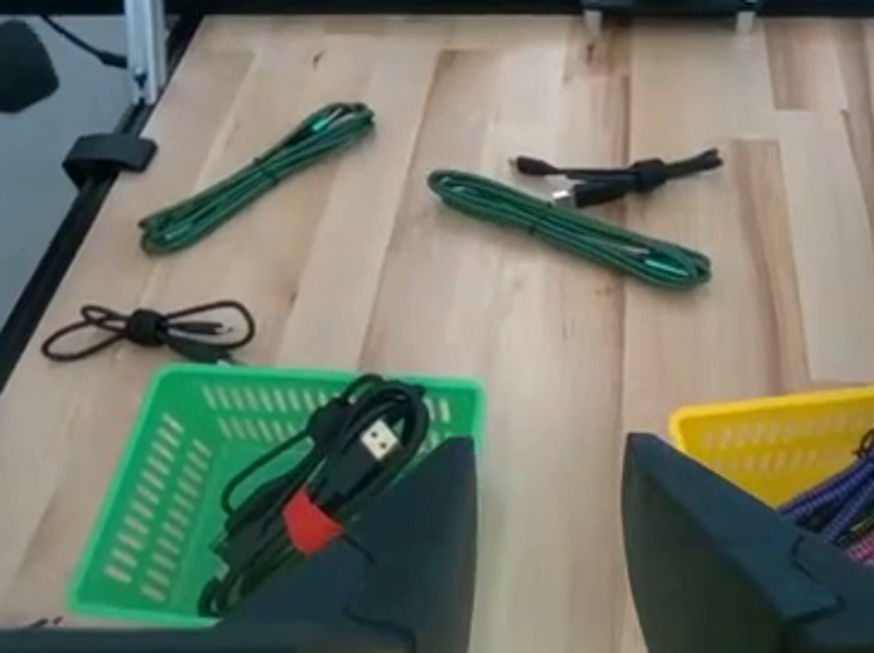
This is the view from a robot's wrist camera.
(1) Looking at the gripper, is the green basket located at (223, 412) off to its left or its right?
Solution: Left, judging by the image.
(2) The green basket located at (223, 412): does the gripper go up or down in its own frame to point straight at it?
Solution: Shift down.
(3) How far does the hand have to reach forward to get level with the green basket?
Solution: Approximately 237 millimetres.
